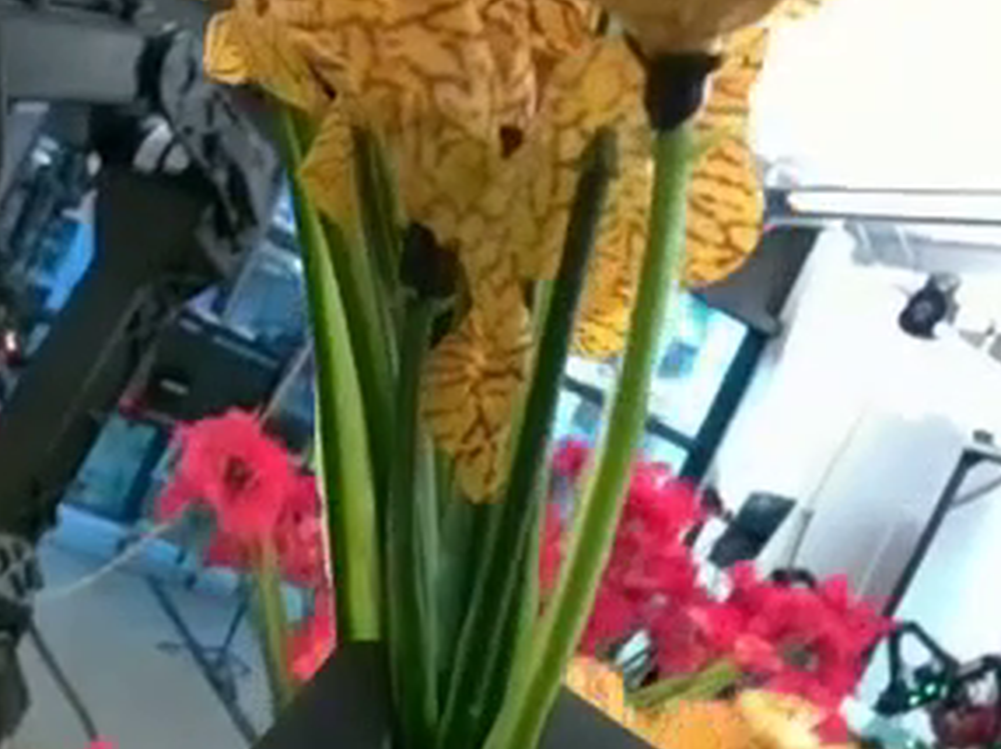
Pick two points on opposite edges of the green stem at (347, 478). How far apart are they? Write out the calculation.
Real size ~ 3.7 cm
Endpoints: (319, 226), (366, 639)
Apparent size = sqrt((366 - 319)**2 + (639 - 226)**2) = 416 px
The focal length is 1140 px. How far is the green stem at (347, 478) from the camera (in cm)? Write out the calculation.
Distance from the camera = focal length * real size / apparent size = 1140 * 3.7 / 416 = 10.1 cm
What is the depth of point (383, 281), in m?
0.096
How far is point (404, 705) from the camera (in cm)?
9.6
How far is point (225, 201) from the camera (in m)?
0.553
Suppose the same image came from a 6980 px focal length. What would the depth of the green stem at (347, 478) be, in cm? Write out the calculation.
Distance from the camera = focal length * real size / apparent size = 6980 * 3.7 / 416 = 62.1 cm
